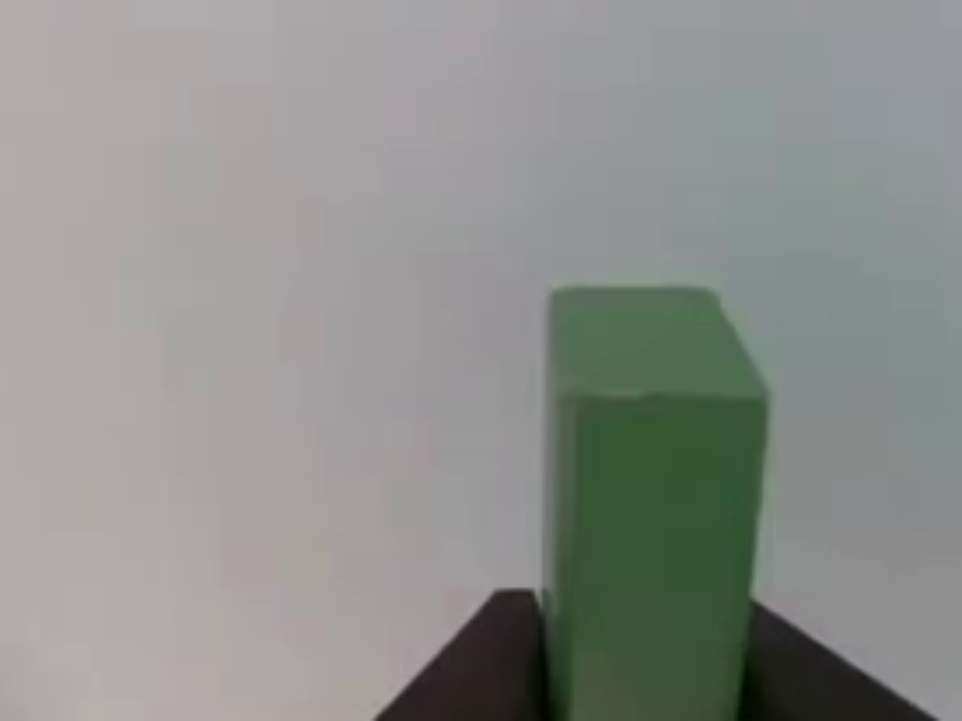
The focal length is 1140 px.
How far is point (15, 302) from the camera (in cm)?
15.2
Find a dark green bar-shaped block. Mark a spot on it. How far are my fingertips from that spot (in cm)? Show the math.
Where the fingertips would meet: at (614, 631), depth ≈ 10.9 cm
Dark green bar-shaped block: at (652, 537), depth ≈ 7.9 cm
Ahead = object depth - fingertip depth = 7.9 - 10.9 = -3.0 cm
Right of the fingertips ≈ 0.0 cm
Down from the fingertips ≈ -1.2 cm
Total distance = √(ahead² + right² + down²) = √((-3.0)² + 0.0² + (-1.2)²) = 3.2 cm
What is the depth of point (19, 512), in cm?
16.4
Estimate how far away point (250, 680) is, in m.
0.167
